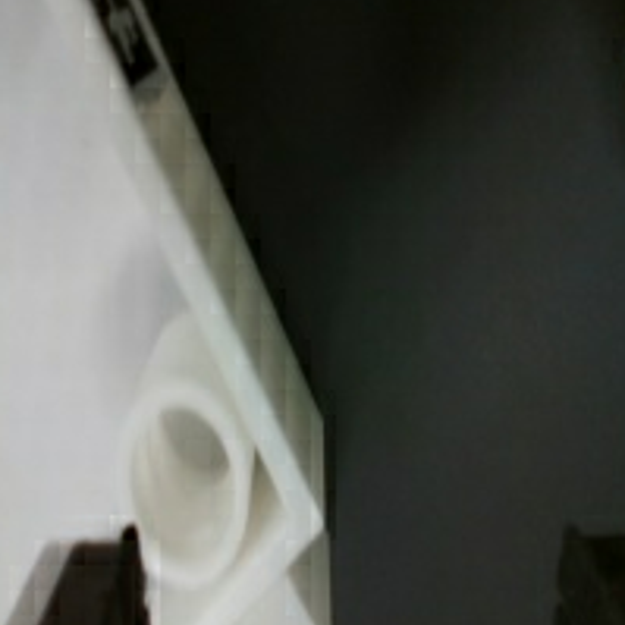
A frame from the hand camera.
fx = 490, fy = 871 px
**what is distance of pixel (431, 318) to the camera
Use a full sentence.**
From where the picture was taken, pixel (431, 318) is about 146 millimetres away.

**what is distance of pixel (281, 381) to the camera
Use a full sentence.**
From where the picture was taken, pixel (281, 381) is about 132 millimetres away.

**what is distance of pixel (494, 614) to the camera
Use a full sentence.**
From where the picture was taken, pixel (494, 614) is about 169 millimetres away.

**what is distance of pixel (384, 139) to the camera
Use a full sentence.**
From where the picture was taken, pixel (384, 139) is about 135 millimetres away.

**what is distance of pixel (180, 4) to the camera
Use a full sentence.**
From where the picture was taken, pixel (180, 4) is about 128 millimetres away.

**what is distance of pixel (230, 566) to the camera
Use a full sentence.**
From where the picture was taken, pixel (230, 566) is about 130 millimetres away.

